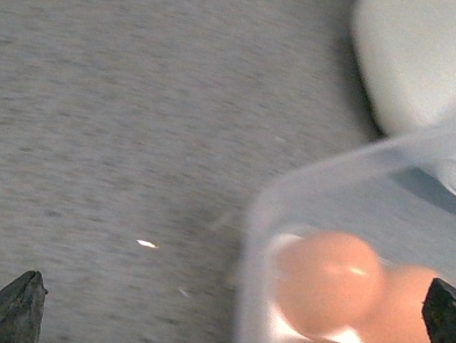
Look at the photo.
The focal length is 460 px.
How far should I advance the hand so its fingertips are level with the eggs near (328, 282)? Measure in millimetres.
56 millimetres

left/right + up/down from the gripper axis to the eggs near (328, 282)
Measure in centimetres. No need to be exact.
Right 4 centimetres, then down 4 centimetres

